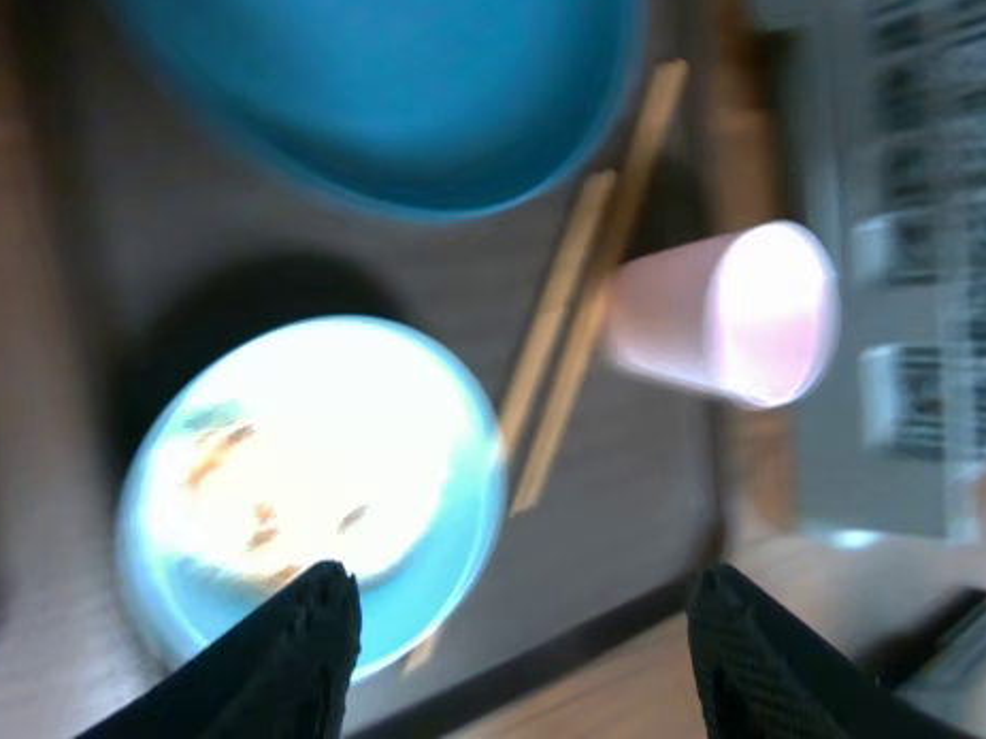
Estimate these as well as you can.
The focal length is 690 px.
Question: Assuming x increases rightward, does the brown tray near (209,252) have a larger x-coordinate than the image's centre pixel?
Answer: no

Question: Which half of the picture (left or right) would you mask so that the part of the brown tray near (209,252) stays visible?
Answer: right

